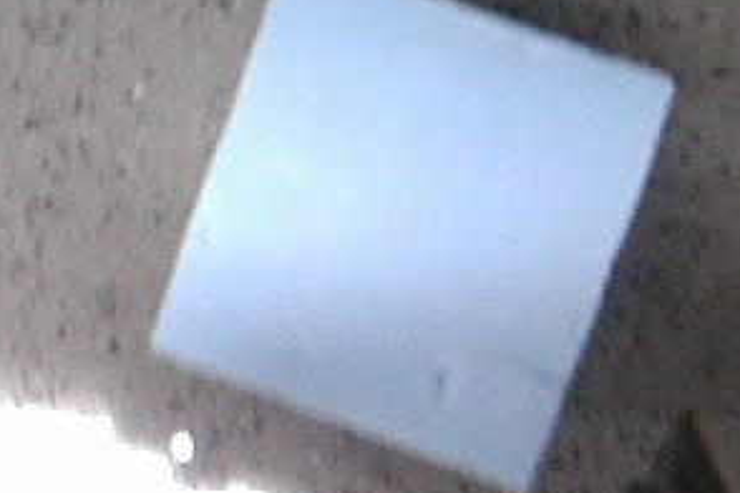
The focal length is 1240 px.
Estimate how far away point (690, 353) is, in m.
0.234
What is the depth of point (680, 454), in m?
0.225
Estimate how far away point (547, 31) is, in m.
0.236
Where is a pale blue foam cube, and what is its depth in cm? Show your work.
Position in the image: (421, 189)
Edge pixels: (338, 421), (483, 13)
Size in the image = √((483 − 338)² + (421 − 13)²) = 433 px
Physical size ≈ 6.3 cm
Distance = focal length × physical size ÷ size in the image = 1240 × 6.3 ÷ 433 = 18.0 cm
